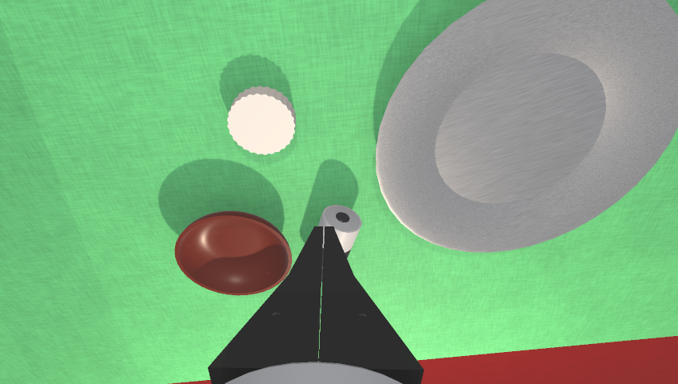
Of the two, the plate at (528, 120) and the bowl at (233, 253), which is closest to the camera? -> The plate
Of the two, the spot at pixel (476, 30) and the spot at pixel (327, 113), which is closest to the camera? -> The spot at pixel (476, 30)
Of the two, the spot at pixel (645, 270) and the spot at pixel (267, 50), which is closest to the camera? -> The spot at pixel (267, 50)
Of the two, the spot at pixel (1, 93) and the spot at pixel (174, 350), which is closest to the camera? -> The spot at pixel (1, 93)
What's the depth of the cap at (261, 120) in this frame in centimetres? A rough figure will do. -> Roughly 25 cm
